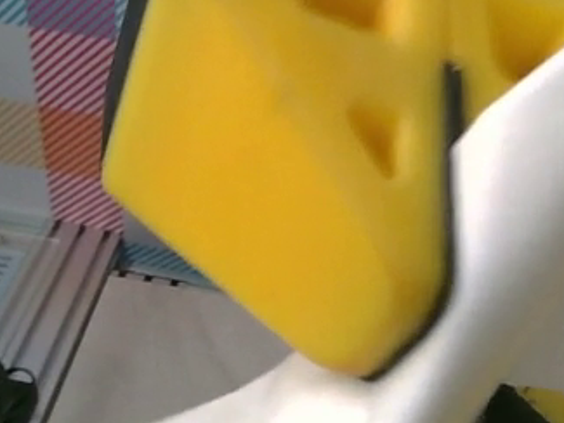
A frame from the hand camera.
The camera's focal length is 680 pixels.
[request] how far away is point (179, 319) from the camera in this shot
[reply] Maybe 69.8 centimeters.
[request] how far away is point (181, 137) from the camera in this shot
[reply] Maybe 6.0 centimeters.
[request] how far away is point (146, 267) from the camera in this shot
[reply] Maybe 76.3 centimeters.
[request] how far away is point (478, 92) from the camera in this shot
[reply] Maybe 6.1 centimeters.
